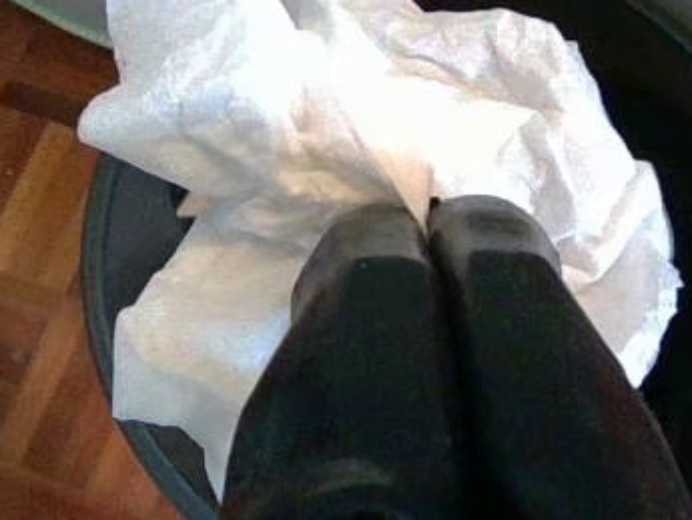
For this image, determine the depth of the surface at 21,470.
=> roughly 23.4 in
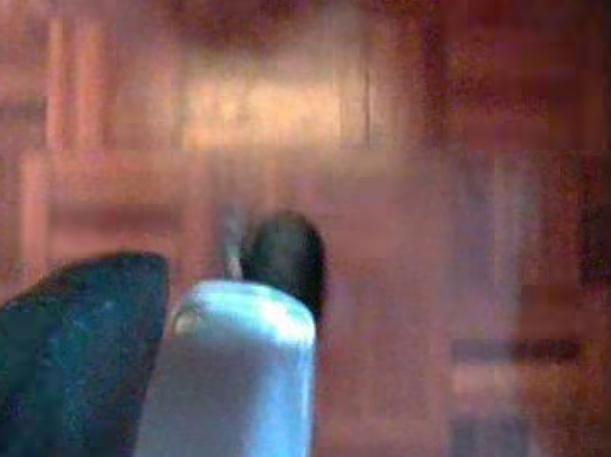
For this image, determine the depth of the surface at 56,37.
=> roughly 25.9 in
